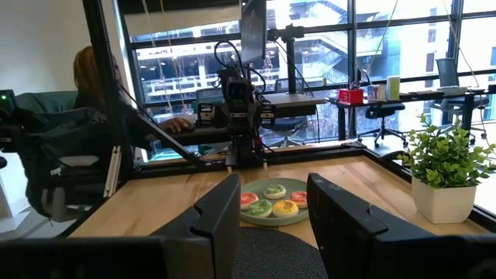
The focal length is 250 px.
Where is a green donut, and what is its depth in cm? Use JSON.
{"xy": [260, 206], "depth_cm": 48.3}
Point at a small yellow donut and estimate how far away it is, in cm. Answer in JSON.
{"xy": [284, 209], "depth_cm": 46.7}
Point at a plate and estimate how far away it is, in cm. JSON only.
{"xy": [295, 185], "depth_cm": 58.0}
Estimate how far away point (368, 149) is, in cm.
76.2
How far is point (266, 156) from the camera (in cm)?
76.8
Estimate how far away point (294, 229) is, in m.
0.432
